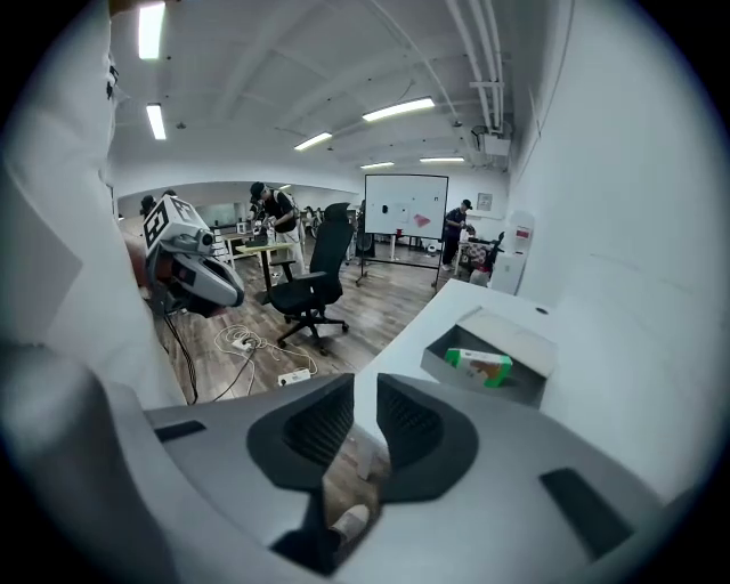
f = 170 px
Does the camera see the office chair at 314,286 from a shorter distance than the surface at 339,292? Yes.
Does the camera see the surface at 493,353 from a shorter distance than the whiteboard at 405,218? Yes.
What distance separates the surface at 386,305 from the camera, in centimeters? Roughly 217.5 centimeters.
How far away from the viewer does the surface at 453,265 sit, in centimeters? Roughly 400.3 centimeters.
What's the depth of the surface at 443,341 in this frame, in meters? Roughly 0.363 meters.
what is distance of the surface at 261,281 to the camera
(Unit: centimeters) Roughly 270.5 centimeters.
